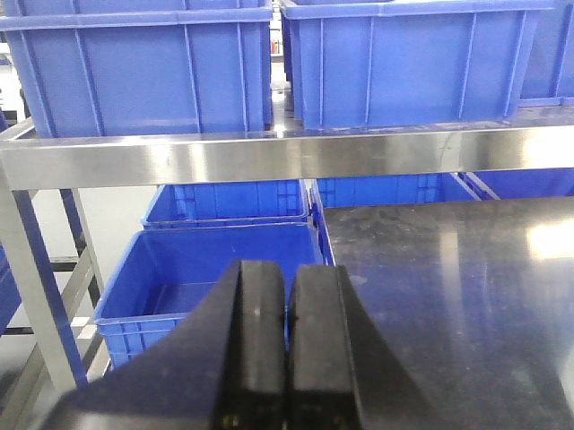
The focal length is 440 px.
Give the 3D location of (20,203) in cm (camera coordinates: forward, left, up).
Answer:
(60.3, 34.6, -1.2)

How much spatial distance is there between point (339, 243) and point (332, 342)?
455mm

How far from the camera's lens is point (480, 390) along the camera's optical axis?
33.7 centimetres

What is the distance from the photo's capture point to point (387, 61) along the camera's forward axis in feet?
1.972

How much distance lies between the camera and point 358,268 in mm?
485

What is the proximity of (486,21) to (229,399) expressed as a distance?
25.18 inches

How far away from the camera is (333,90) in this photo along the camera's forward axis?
0.614m

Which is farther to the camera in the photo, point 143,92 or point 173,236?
point 173,236

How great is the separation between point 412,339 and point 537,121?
398 millimetres

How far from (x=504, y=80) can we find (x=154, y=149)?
0.487 metres

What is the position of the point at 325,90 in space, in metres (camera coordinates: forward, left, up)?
(0.613, -0.068, 0.145)

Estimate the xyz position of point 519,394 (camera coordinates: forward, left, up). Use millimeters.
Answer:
(331, -181, -149)

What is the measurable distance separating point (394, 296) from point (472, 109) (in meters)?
0.338

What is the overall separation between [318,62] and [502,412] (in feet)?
1.467

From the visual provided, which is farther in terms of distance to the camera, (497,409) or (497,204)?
(497,204)

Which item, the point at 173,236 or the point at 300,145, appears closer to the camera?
the point at 300,145

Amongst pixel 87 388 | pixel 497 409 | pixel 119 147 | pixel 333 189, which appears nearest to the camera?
pixel 87 388

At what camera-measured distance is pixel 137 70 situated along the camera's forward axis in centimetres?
58.0

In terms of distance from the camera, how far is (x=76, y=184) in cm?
58.9

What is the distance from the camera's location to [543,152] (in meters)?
0.586

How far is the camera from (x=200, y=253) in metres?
1.076

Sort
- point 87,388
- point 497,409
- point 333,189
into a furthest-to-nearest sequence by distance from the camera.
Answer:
point 333,189 → point 497,409 → point 87,388

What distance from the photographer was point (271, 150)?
22.85 inches
